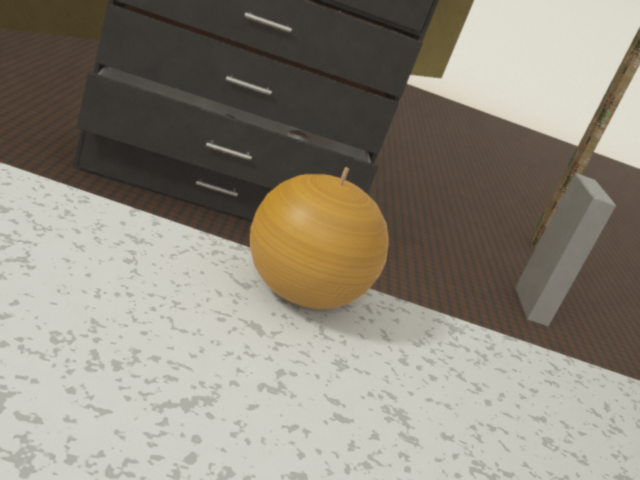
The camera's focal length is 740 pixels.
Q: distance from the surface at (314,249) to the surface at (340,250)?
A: 1.4 centimetres
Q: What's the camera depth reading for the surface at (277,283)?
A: 40.6 centimetres
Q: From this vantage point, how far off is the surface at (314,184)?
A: 40.6 centimetres
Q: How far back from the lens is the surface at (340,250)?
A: 39.1 centimetres
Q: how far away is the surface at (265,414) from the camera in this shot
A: 33.5 centimetres
